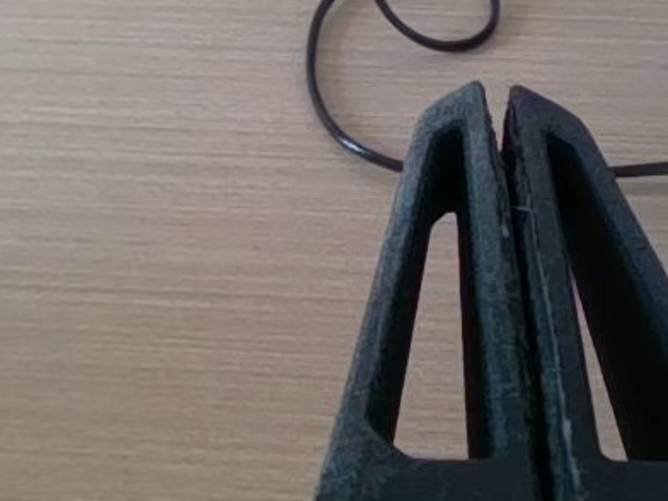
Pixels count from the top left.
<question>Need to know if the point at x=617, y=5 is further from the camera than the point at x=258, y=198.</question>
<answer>yes</answer>
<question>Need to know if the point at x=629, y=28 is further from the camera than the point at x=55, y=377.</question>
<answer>yes</answer>
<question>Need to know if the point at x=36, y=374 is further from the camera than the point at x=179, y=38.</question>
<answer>no</answer>
